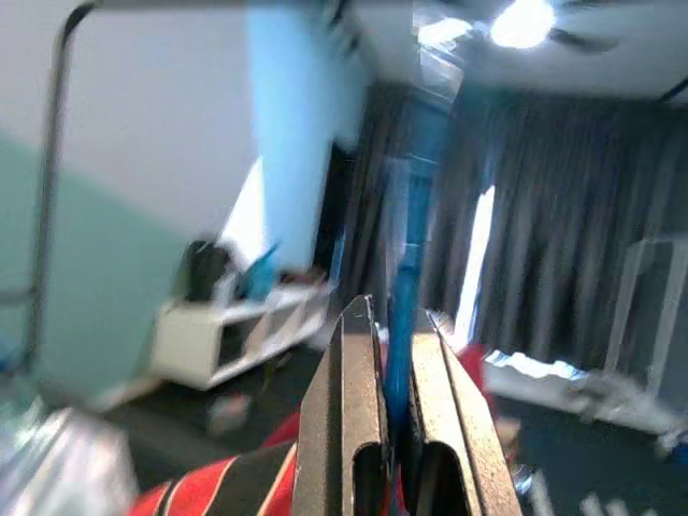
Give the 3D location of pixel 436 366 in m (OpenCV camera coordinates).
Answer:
(0.016, 0.020, 0.077)

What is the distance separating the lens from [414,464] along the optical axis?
7.1 cm

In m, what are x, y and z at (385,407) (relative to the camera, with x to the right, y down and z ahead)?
(0.007, 0.025, 0.071)

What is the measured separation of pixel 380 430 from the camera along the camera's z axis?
0.07 metres

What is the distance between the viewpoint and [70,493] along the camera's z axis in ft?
1.70

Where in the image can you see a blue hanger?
(407, 270)

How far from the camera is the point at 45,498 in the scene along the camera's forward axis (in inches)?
18.69

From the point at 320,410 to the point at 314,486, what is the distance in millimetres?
12

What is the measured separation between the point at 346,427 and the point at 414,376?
0.02 meters

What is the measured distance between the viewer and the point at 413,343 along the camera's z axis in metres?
0.08

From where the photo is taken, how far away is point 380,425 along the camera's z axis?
0.219ft

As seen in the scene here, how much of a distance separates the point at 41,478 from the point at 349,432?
22.50 inches

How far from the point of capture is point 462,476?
62 millimetres

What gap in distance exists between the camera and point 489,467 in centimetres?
6.4
